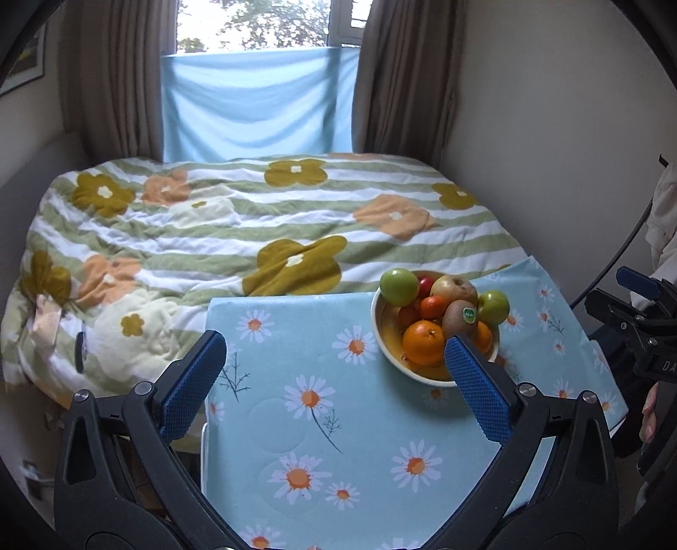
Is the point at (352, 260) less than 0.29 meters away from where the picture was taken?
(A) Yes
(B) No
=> (B)
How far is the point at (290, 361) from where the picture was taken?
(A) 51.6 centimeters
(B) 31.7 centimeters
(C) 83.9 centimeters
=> (B)
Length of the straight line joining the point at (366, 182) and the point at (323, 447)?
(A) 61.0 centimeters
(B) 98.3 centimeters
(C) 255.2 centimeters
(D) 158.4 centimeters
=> (B)
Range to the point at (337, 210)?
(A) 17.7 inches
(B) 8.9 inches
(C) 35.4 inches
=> (C)
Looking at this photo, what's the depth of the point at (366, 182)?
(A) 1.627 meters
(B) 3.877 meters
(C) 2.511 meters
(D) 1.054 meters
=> (D)
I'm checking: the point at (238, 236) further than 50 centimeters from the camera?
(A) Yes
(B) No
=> (A)
